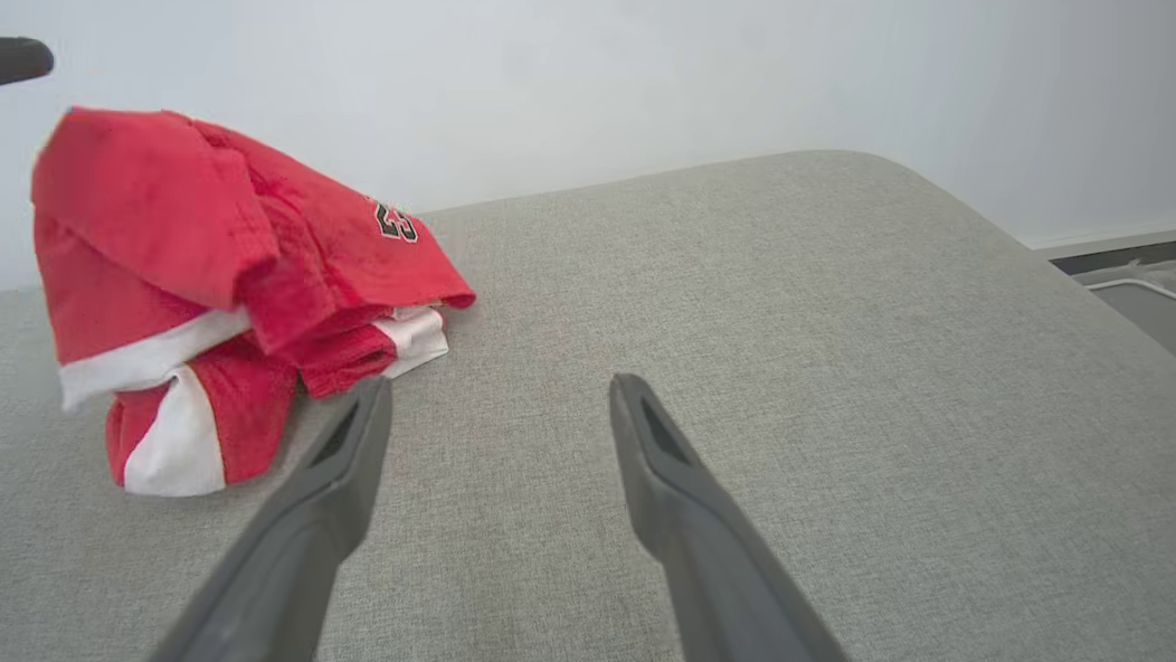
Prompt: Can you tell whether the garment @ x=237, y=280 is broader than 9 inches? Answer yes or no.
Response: no

